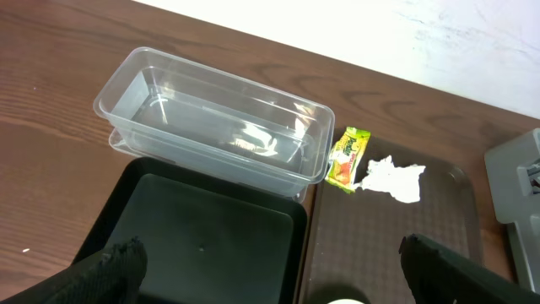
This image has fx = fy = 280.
For a person standing where the camera is and facing the same way, which hand, left or right, is farther from the brown tray at <363, 223>?
left
Splitting the image down the middle, would the left piece hold less or more of the brown tray at <363, 223> than the right piece?
less
